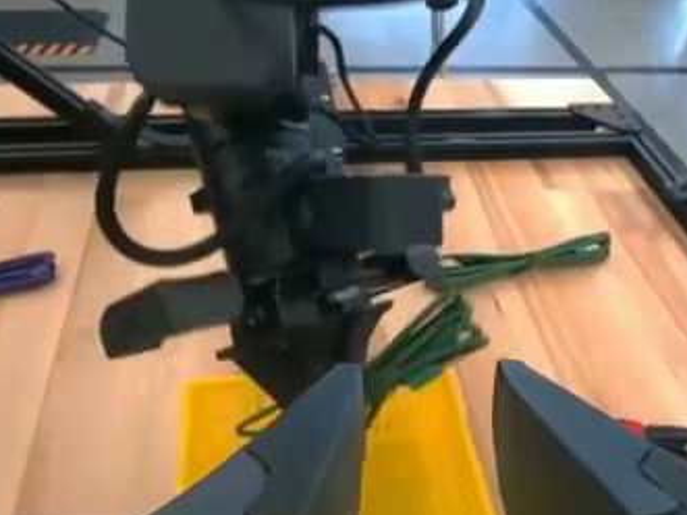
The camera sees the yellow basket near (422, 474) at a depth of 395mm.
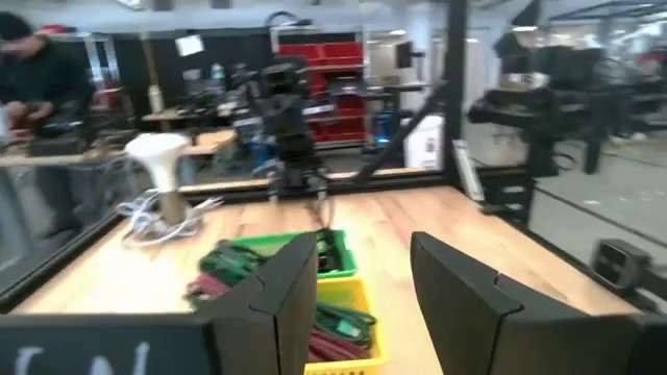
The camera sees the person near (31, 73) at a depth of 1846mm.
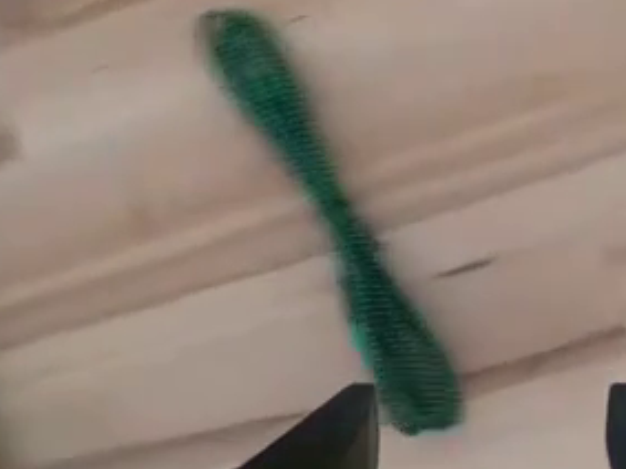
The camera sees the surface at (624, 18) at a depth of 245mm.
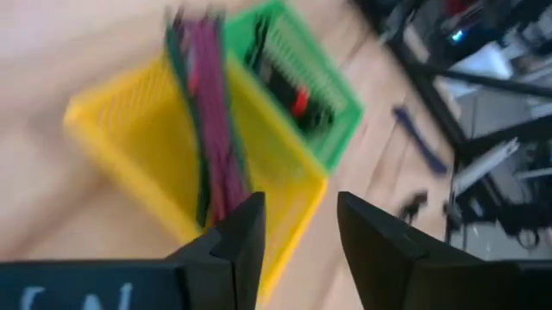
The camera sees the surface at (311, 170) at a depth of 231mm.
